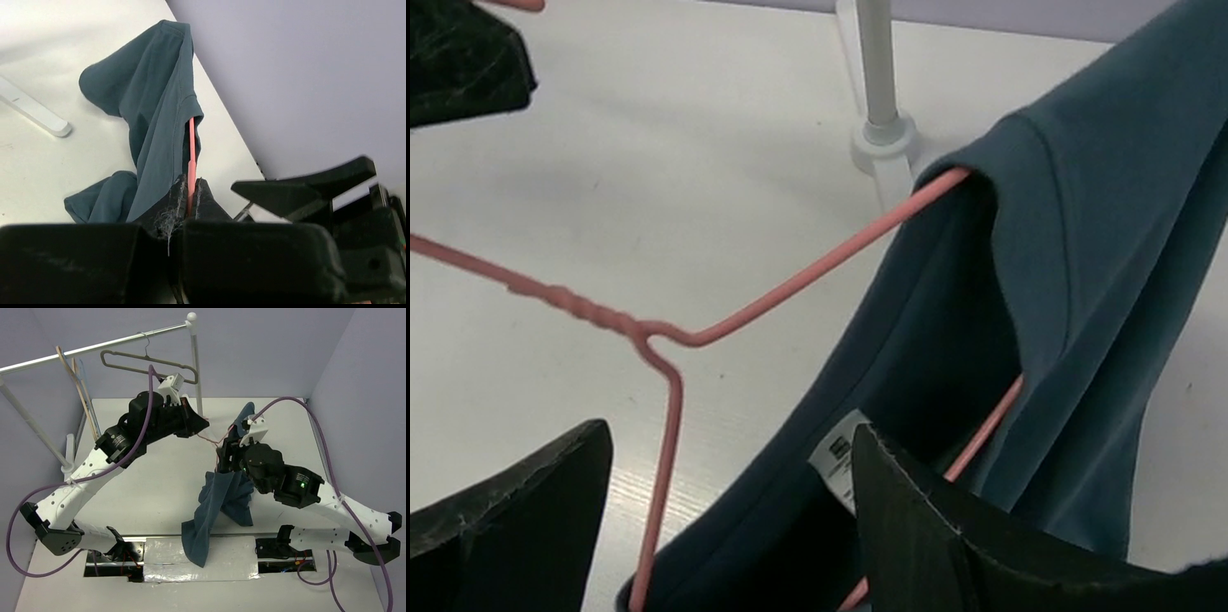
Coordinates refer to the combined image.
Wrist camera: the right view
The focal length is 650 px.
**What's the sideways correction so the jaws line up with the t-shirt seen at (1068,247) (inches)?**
3.9 right

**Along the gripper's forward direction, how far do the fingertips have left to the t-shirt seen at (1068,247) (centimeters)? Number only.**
6.7

